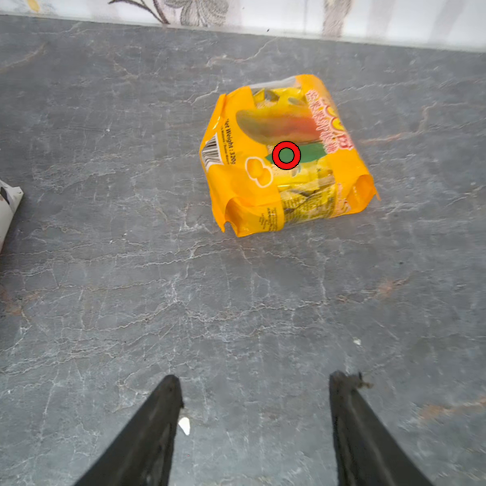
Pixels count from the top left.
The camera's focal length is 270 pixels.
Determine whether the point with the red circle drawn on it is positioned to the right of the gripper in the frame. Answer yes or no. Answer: yes
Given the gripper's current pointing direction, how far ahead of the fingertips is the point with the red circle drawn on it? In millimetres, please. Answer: 199
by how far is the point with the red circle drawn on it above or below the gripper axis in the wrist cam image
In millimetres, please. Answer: 33 up
